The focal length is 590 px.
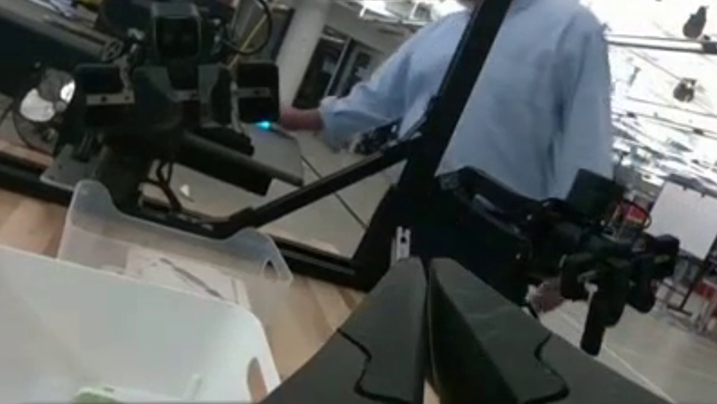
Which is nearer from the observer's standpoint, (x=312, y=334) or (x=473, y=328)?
(x=473, y=328)

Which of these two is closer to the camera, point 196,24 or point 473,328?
point 473,328

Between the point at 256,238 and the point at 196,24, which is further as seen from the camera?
the point at 256,238

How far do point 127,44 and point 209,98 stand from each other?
0.291 feet

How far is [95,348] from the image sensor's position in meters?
0.365

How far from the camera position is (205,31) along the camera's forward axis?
519 millimetres

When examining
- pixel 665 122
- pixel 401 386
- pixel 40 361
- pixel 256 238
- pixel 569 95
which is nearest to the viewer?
pixel 401 386

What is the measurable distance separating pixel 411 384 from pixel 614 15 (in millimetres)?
4264

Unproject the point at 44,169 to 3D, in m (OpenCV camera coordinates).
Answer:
(-0.310, -0.033, 0.585)

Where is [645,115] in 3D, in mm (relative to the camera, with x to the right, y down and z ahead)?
(2039, -618, 4070)

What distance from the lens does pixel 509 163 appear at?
90.9 cm

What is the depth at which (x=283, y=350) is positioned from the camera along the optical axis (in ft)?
1.515

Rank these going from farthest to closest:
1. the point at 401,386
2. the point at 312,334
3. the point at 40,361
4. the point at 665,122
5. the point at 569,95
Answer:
the point at 665,122
the point at 569,95
the point at 312,334
the point at 40,361
the point at 401,386

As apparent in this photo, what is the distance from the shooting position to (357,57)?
4069 millimetres

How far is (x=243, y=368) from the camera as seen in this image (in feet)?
1.231

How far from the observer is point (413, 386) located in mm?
62

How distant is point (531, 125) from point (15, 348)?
753mm

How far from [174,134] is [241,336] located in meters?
0.235

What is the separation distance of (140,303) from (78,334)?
3.9 cm

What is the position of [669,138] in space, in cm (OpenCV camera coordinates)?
(220.1, -44.9, 405.7)

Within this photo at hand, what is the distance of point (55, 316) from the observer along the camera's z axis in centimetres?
36.4

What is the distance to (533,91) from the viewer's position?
2.926 ft

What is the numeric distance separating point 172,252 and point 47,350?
180 millimetres
